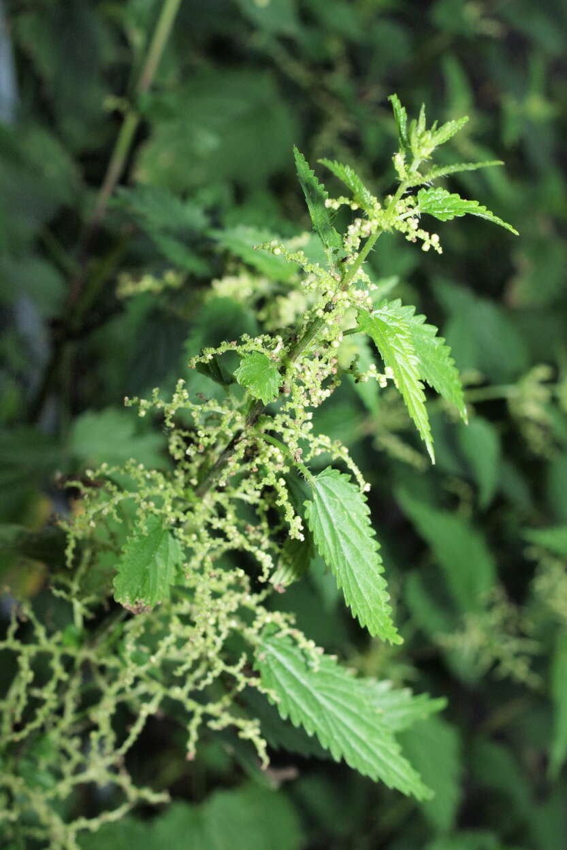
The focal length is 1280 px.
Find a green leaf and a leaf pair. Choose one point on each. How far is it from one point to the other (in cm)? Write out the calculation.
Green leaf: at (350, 549), depth ≈ 28.5 cm
Leaf pair: at (414, 360), depth ≈ 28.0 cm
Offset in the image plane ≈ 4.4 cm
Depth offset = 28.5 − 28.0 = 0.5 cm
Total distance = √(offset in the image plane² + depth offset²) = √(4.4² + 0.5²) = 4.4 cm
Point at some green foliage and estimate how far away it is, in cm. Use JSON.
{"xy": [335, 711], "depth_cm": 31.8}
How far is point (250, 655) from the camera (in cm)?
32.2
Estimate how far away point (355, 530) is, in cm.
28.6
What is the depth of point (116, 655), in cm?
34.2
